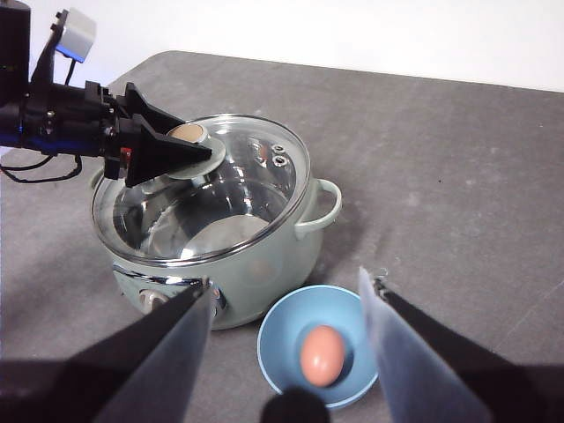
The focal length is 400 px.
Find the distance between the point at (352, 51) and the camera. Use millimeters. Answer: approx. 815 mm
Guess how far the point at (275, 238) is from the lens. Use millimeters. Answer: approx. 377 mm
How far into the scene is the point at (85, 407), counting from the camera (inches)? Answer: approx. 2.4 in
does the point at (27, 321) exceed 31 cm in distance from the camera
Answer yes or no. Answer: yes
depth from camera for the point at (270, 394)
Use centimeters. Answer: approx. 40.0 cm
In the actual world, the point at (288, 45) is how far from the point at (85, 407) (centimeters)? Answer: approx. 90.5 cm
